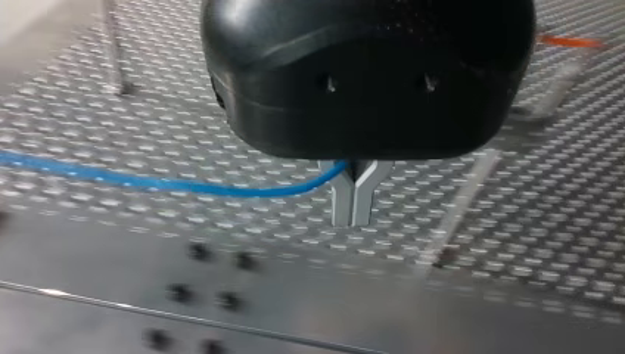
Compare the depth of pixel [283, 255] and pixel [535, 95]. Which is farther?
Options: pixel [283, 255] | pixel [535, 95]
pixel [535, 95]

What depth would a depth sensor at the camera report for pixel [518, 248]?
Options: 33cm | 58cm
33cm

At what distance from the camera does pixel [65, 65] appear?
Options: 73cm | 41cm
41cm

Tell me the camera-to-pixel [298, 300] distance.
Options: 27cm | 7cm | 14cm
27cm

